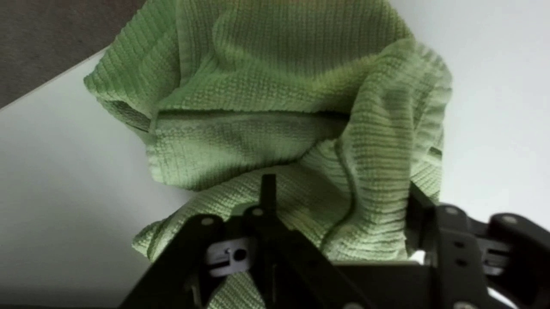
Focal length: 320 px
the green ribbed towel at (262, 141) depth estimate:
17 centimeters.
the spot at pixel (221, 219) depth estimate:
12 centimeters.
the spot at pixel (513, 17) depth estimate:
18 centimeters.
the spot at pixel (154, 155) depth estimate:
16 centimeters.
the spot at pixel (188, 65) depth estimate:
18 centimeters.
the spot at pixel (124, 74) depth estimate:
18 centimeters.
